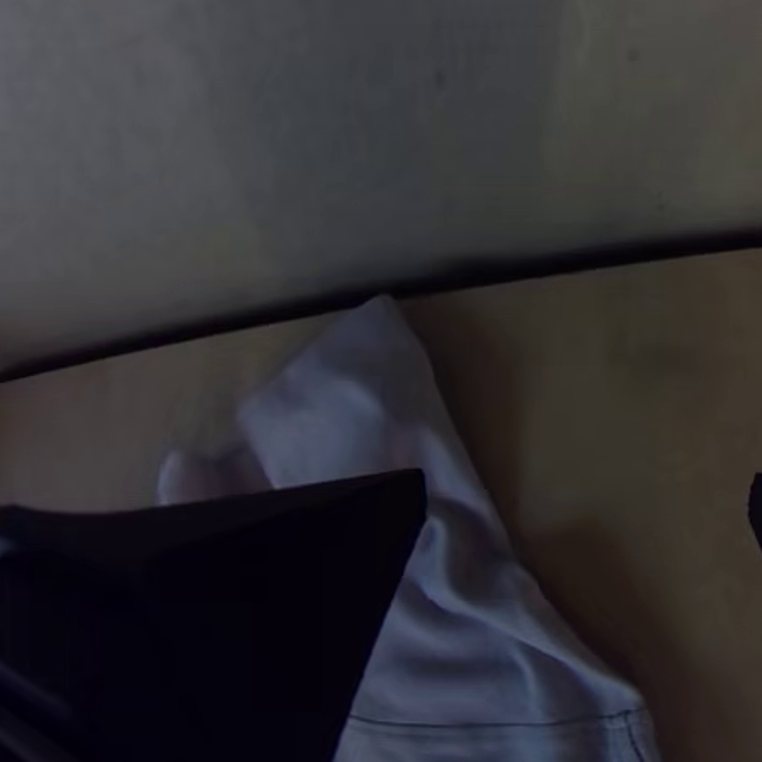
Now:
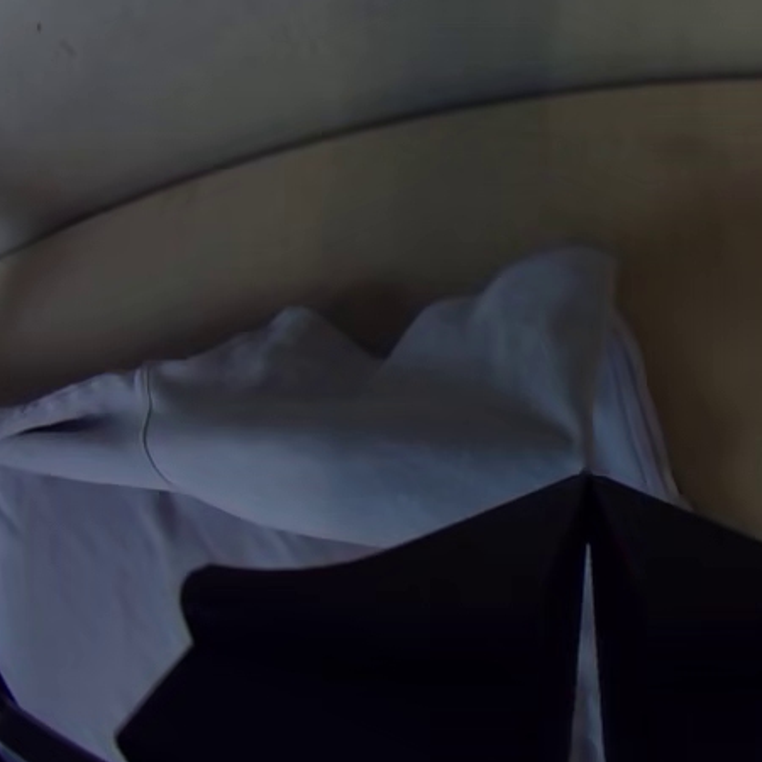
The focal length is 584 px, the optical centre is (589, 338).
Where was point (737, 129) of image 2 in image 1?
[733, 324]
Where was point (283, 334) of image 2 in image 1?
hidden
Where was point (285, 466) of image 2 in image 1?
out of view
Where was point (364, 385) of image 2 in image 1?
hidden
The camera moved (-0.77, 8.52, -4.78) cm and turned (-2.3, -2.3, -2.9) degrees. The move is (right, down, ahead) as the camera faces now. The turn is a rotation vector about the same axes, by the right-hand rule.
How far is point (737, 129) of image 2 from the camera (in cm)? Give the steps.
Same point in image 1: (733, 324)
Lens distortion: too large to triangulate
Depth by eye: about 24.9 cm
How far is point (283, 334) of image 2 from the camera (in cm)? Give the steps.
Same point in image 1: hidden, so can't triangulate
Depth by eye: about 21.0 cm
